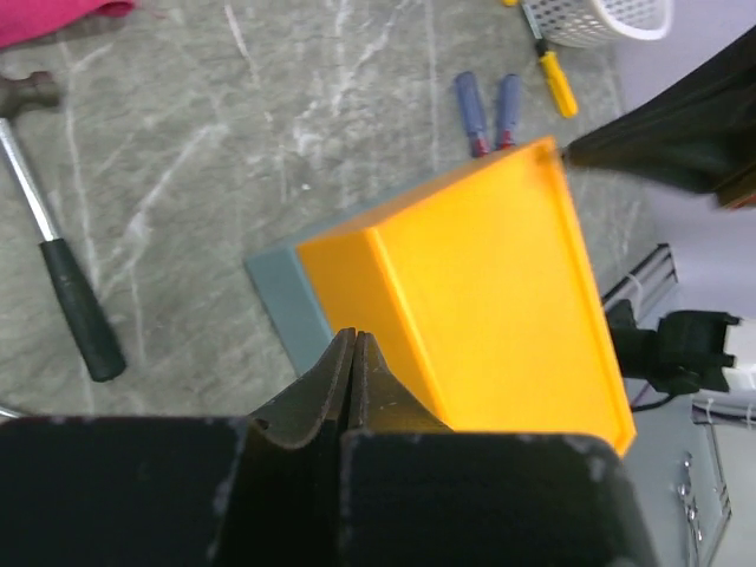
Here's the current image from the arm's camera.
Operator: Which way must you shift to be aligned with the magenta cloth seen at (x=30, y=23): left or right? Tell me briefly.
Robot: Pretty sure it's left.
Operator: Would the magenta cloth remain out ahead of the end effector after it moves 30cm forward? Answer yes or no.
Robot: no
